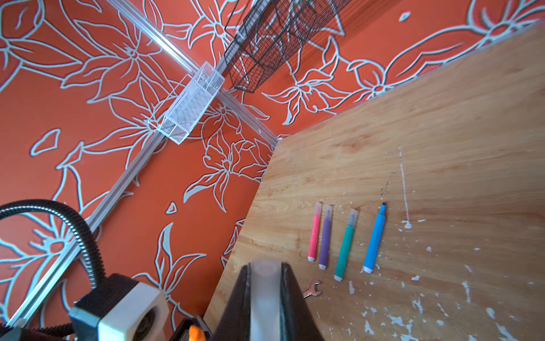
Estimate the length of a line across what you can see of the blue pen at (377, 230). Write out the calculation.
Real span ≈ 12.1 cm
Endpoints: (367, 272), (385, 204)
Span in pixels = √((385 − 367)² + (272 − 204)²) = 70 px
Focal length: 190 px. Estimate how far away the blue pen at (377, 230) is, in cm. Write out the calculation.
Distance from the camera = focal length × real span ÷ span in pixels = 190 × 12.1 ÷ 70 = 32.8 cm
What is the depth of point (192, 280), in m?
0.666
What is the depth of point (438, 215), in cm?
29.8
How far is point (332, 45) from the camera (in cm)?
53.0
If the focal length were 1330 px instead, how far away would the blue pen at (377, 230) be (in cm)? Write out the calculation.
Distance from the camera = focal length × real span ÷ span in pixels = 1330 × 12.1 ÷ 70 = 229.9 cm
